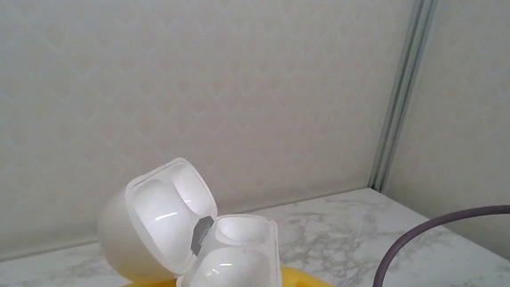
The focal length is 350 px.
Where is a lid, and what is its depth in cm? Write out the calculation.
Location: (149, 222)
Edges: (136, 178), (182, 274)
Apparent size = sqrt((182 - 136)**2 + (274 - 178)**2) = 106 px
Physical size ~ 2.2 cm
Distance from the camera = focal length * physical size / apparent size = 350 * 2.2 / 106 = 7.3 cm
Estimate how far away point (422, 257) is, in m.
0.640
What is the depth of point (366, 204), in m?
0.828
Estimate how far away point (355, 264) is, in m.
0.607
